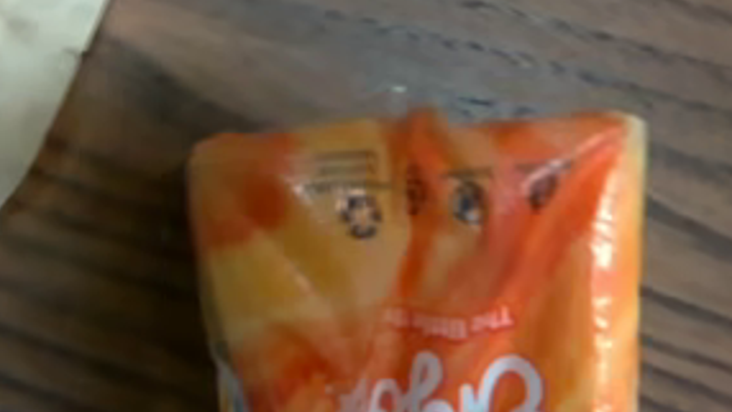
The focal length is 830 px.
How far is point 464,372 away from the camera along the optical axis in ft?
0.28

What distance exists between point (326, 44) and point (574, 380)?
0.06m

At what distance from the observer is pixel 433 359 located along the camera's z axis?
8.7 centimetres

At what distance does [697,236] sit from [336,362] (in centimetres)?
6.2

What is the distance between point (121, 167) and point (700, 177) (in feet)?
0.27

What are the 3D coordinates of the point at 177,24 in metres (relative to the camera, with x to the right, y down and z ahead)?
(-0.025, -0.024, 0.110)

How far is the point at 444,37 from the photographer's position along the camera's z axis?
11.6 cm

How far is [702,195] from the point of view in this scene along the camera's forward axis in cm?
12.1

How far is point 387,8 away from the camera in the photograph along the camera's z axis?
0.12 meters

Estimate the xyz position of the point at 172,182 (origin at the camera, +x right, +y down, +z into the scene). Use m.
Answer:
(-0.026, -0.003, 0.109)

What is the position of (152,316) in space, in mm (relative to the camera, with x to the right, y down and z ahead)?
(-28, 14, 108)

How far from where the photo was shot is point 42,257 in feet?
0.35

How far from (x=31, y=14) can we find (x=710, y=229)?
0.10 meters

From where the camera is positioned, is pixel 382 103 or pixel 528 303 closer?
pixel 528 303

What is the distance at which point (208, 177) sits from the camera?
0.09m

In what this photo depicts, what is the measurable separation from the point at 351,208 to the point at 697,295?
0.199 feet

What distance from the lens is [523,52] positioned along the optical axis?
0.12m

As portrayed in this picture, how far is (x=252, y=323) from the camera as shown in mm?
86

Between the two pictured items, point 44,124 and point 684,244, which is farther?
point 684,244

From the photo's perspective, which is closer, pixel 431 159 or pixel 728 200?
pixel 431 159

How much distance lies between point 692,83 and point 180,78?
0.238 feet
